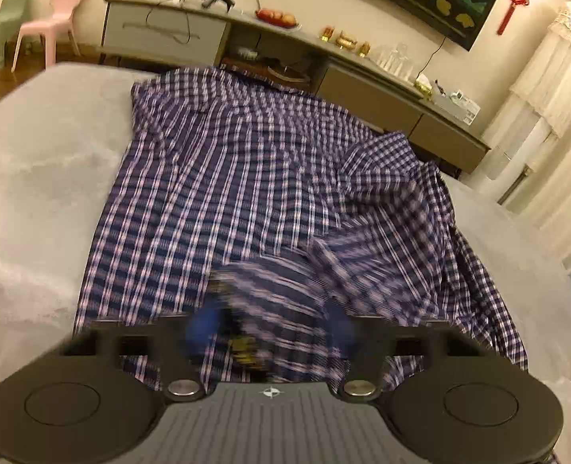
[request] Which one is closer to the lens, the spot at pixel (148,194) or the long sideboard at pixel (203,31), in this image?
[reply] the spot at pixel (148,194)
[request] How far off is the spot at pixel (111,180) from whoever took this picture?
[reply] approximately 197 mm
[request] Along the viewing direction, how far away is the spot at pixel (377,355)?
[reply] approximately 73 mm
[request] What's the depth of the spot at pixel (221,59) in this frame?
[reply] approximately 1237 mm
